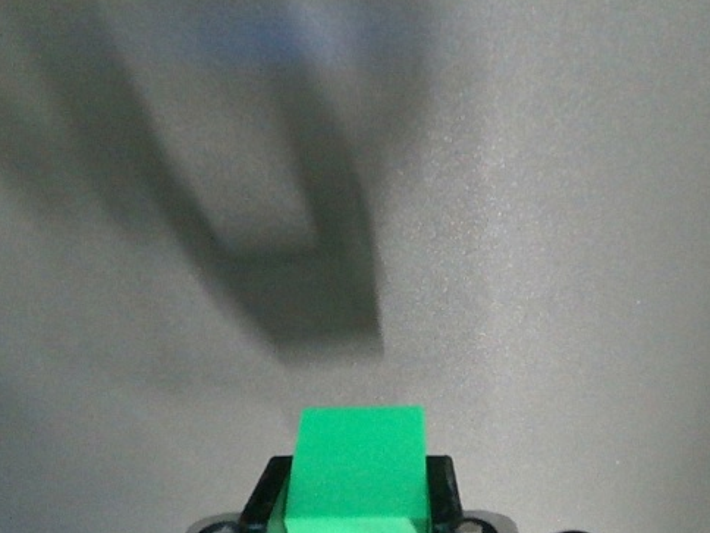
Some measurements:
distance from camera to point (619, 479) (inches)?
Around 9.4 in
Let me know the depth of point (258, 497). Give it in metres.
Around 0.136 m
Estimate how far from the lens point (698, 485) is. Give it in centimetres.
Around 24.4 cm
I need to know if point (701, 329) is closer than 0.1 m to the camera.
No
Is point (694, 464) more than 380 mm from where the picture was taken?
No
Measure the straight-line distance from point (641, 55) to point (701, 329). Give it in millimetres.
Around 104 mm
